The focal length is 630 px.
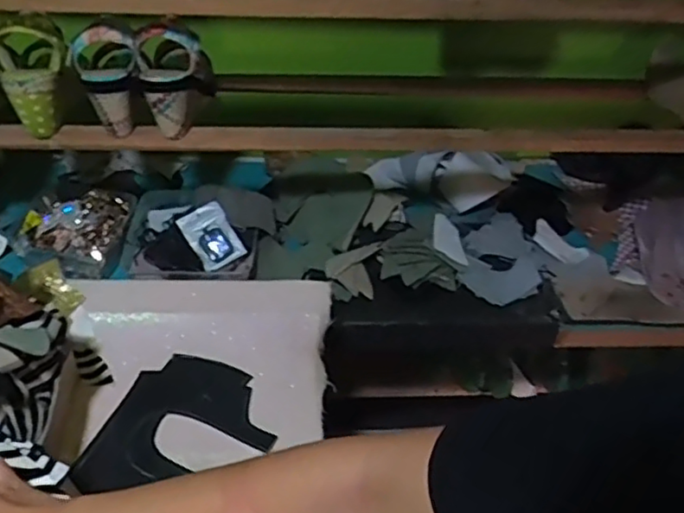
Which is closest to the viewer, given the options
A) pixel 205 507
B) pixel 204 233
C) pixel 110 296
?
pixel 205 507

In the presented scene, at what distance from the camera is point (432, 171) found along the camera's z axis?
3.658ft

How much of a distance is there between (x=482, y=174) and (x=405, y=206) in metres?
0.150

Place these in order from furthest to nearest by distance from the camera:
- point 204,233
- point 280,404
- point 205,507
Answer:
point 204,233 → point 280,404 → point 205,507

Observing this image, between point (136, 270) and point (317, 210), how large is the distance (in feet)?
1.023

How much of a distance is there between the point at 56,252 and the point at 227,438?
1.514 ft

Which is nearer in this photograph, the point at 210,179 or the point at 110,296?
the point at 110,296

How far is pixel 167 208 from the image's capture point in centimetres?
104.7

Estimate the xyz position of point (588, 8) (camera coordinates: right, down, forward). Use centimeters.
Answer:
(28.1, -28.3, 72.4)

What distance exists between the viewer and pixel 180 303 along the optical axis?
2.549 feet

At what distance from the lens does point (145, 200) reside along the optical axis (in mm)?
1061

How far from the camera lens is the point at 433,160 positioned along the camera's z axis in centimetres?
108.8

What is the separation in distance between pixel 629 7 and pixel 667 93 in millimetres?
239

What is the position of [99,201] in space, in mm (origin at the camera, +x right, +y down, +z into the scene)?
(-399, -90, 1027)

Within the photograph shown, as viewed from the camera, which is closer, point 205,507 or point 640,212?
point 205,507

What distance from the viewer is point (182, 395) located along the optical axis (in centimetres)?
70.3

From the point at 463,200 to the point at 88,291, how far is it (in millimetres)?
680

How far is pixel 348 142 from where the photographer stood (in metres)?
0.892

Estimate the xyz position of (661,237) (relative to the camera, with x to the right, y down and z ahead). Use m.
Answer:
(0.529, -0.032, 1.049)

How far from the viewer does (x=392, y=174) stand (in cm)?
121.4

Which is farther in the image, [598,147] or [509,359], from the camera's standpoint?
[509,359]

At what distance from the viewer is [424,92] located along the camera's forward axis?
1.026 m

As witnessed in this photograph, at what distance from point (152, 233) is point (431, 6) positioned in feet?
1.827
